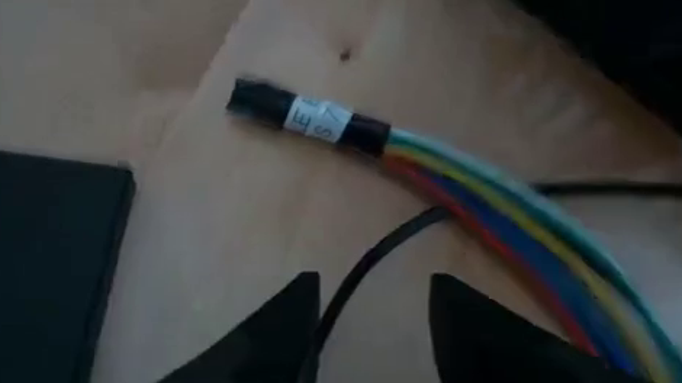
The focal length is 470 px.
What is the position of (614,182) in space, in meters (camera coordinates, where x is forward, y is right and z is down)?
(0.164, 0.094, -0.003)

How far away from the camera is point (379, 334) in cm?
11.6

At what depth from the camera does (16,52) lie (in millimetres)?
127

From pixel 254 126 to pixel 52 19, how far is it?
0.067m

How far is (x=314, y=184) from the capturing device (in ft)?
0.432

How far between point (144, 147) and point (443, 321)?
87 mm

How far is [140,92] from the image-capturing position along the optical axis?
0.432 ft

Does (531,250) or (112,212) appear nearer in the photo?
(112,212)

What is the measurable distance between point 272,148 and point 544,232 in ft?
0.266

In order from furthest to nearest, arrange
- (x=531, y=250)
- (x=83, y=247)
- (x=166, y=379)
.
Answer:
(x=531, y=250)
(x=83, y=247)
(x=166, y=379)

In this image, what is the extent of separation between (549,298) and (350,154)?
70 millimetres

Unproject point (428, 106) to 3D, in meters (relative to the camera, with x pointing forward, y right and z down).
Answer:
(0.159, 0.029, -0.028)

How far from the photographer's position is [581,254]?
135 millimetres

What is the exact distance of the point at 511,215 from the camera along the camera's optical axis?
134mm

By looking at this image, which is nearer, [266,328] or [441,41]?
[266,328]

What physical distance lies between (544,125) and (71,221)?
0.498ft

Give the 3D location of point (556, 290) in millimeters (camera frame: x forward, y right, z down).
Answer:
(131, 60, 28)

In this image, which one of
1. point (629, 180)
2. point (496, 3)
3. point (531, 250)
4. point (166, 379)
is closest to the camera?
point (166, 379)

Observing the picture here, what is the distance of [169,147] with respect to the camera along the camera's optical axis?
0.126 m

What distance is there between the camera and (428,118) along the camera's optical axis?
0.514ft

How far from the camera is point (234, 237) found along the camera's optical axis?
11.8cm

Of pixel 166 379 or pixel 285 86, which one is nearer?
pixel 166 379
